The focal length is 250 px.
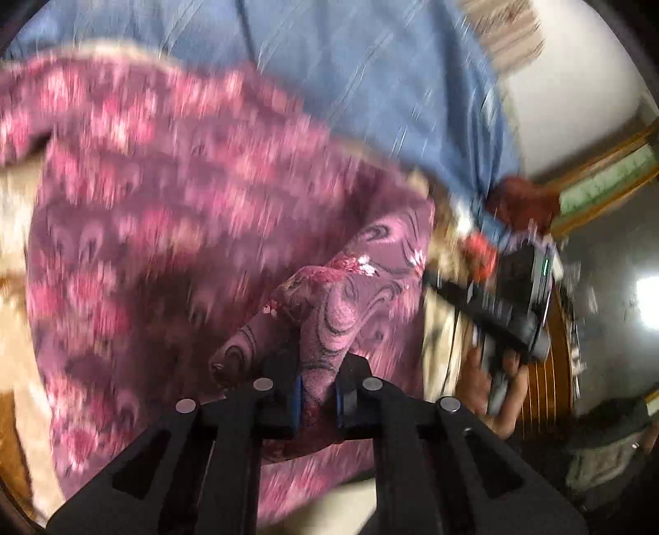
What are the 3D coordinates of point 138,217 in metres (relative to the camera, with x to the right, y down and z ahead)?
(-0.114, -0.033, 0.133)

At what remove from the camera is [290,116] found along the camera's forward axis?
0.26 metres

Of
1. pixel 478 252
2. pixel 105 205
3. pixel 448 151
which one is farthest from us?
pixel 478 252

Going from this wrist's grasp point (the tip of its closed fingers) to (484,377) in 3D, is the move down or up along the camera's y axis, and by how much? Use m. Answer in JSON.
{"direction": "down", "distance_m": 0.074}

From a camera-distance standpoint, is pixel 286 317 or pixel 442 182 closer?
pixel 286 317

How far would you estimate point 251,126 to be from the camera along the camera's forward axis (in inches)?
8.73

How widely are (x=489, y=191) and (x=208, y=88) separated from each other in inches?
35.79

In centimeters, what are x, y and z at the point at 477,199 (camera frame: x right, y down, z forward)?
(56.6, -23.6, 72.5)

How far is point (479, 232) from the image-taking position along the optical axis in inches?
25.80

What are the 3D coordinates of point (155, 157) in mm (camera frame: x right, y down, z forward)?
(-120, -83, 150)

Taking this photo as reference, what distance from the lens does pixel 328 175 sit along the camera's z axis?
0.29m

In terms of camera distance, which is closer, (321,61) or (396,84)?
(321,61)

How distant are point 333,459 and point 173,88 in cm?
35.3

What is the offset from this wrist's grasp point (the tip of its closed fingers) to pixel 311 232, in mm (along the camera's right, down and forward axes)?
(-2, -68, 109)

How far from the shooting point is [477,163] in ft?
1.88

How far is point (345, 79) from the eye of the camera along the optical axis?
0.31 meters

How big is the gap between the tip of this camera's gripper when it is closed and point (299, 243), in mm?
108

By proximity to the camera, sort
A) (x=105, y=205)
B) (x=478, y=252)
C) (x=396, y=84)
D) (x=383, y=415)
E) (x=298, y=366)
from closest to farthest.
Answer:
1. (x=383, y=415)
2. (x=298, y=366)
3. (x=105, y=205)
4. (x=396, y=84)
5. (x=478, y=252)

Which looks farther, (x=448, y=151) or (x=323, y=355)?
(x=448, y=151)

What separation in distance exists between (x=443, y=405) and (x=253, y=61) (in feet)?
1.21

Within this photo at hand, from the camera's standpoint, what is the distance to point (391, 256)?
0.436 feet

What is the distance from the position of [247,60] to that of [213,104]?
11.0cm

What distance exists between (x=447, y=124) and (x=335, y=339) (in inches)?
22.96

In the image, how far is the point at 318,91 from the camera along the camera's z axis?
314 mm

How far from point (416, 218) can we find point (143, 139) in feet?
0.70

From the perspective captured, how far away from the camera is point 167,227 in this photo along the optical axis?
146 mm

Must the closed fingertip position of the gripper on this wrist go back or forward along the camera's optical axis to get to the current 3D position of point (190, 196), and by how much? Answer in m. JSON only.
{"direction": "forward", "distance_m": 0.031}
